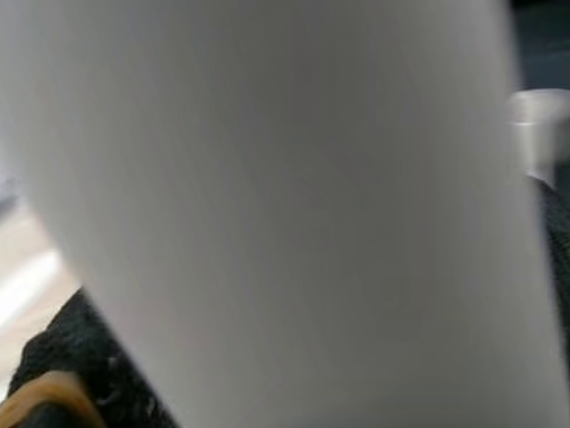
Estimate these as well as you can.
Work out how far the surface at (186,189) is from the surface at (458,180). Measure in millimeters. It's about 26 millimeters.
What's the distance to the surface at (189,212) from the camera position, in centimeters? Roughly 5.2 centimeters.
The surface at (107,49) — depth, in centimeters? Its depth is about 4.5 centimeters.
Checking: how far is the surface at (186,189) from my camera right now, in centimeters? 5.1 centimeters, roughly.
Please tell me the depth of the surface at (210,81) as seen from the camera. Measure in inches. About 1.8 inches.
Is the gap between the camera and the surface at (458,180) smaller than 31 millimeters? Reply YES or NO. NO
